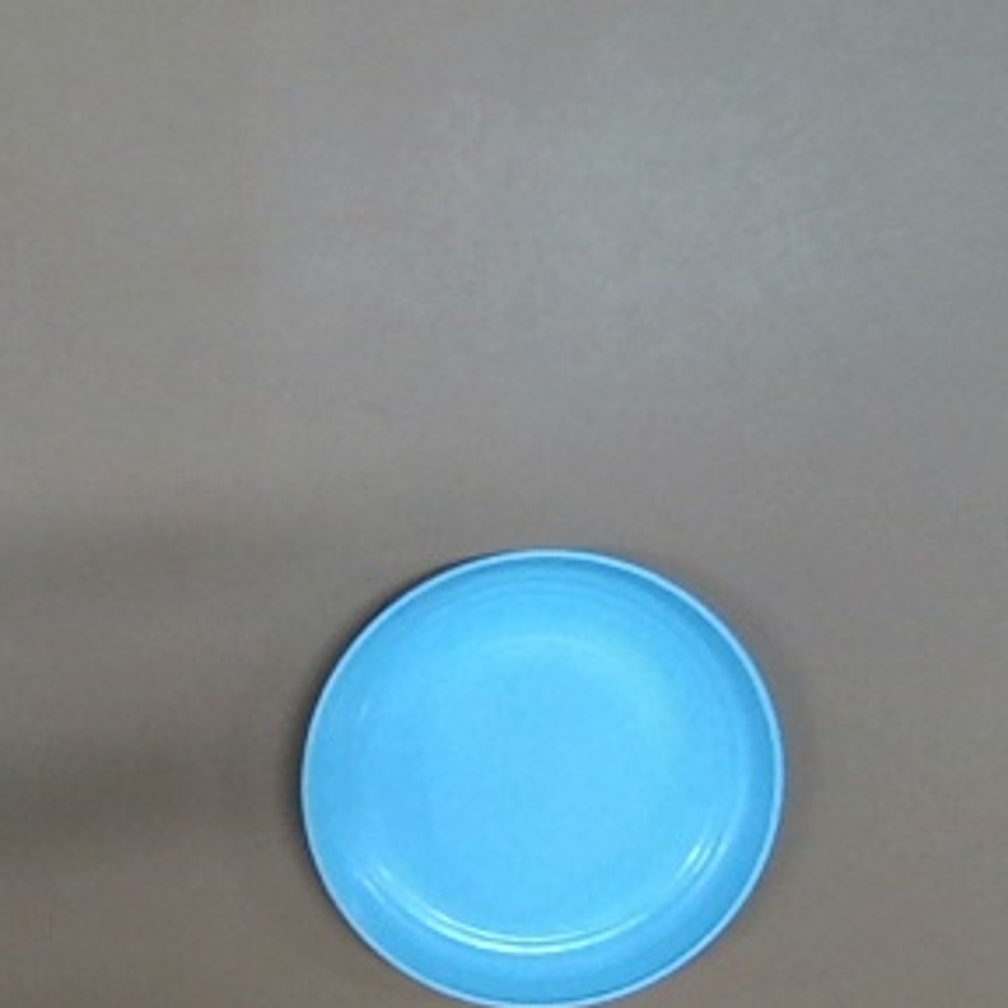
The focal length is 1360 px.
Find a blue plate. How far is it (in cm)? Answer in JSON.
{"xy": [547, 747], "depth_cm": 57.4}
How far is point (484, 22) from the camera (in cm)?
52.7
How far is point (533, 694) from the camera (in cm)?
57.0
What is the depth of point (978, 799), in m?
0.58
